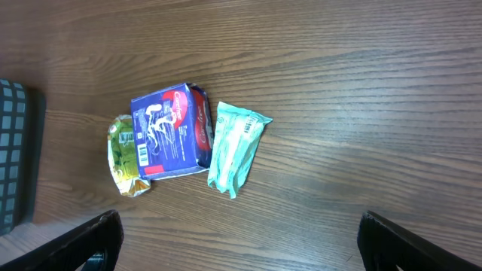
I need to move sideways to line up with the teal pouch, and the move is 3 mm to the right.
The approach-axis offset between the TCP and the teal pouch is 250 mm.
